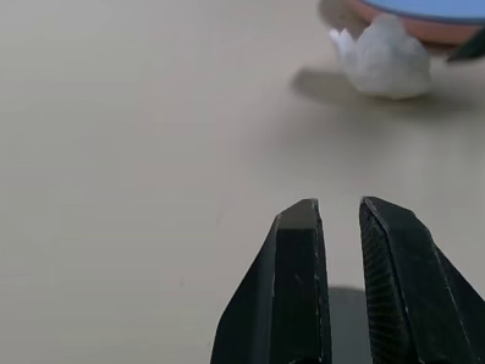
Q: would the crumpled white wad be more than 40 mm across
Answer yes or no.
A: Yes
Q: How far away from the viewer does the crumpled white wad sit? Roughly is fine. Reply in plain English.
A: From the viewpoint of this photo, the crumpled white wad is 294 mm away.
